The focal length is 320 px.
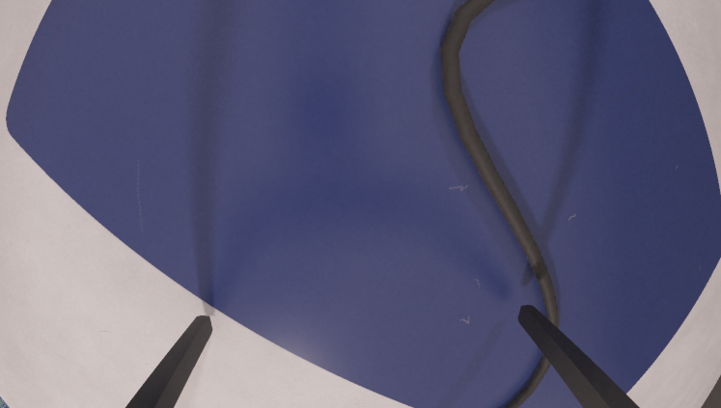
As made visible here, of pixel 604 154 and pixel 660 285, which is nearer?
pixel 604 154

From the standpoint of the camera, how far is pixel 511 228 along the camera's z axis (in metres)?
0.095

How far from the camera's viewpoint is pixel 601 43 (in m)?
0.083

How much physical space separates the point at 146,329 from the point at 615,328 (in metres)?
0.218

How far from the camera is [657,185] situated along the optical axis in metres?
0.103

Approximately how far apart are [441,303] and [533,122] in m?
0.066

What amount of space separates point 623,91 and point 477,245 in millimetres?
87

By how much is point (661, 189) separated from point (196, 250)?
194 millimetres

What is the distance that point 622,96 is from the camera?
9.0 centimetres

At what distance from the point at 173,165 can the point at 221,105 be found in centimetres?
2.3

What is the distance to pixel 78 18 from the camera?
6.2 cm

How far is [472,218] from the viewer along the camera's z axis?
95 mm

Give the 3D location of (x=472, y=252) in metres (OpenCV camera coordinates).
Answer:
(0.036, 0.015, 0.098)

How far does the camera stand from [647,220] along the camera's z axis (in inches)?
4.20

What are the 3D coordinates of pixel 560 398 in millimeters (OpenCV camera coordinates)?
(115, 108, 133)

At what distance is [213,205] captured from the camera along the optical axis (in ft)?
0.278

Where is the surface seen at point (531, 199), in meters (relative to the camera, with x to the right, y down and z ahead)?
(0.056, -0.002, 0.095)

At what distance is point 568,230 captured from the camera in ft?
0.331

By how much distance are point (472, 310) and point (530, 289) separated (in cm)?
2.5

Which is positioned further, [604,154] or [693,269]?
[693,269]
